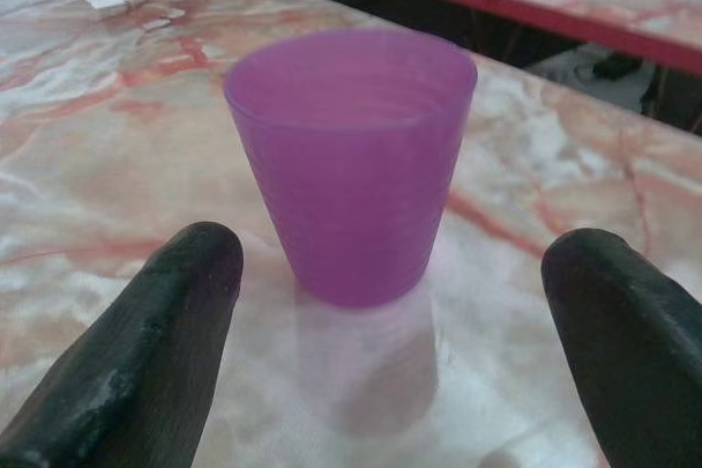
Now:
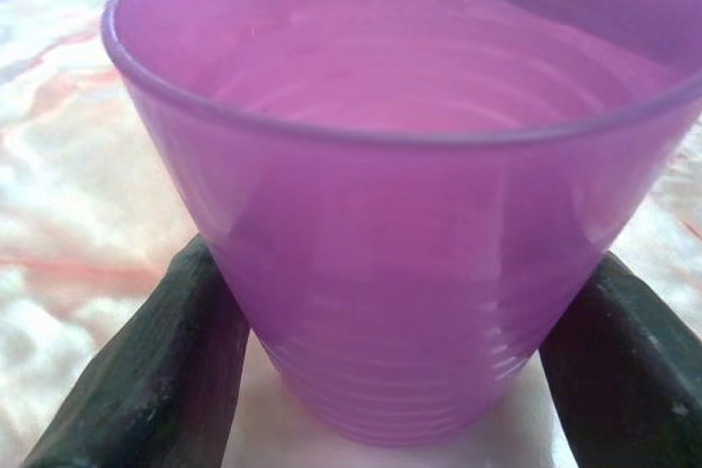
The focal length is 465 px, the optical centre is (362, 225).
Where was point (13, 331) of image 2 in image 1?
[78, 290]
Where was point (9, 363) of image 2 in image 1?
[86, 307]
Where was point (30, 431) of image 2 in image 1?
hidden
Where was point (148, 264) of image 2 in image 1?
[158, 236]
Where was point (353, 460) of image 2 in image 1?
[323, 305]
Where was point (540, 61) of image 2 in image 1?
[383, 76]
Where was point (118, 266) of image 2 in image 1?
[136, 241]
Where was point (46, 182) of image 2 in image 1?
[50, 197]
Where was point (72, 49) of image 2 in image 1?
[13, 91]
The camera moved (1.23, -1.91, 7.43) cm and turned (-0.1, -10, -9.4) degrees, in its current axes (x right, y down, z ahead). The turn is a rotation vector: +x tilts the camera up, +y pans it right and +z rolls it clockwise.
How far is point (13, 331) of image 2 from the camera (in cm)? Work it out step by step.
In image 1: (78, 290)
Lens distortion: too large to triangulate
Depth by eye ≈ 12.3 cm
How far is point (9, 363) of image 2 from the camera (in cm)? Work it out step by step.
In image 1: (86, 307)
Lens distortion: too large to triangulate
Depth by eye ≈ 11.6 cm
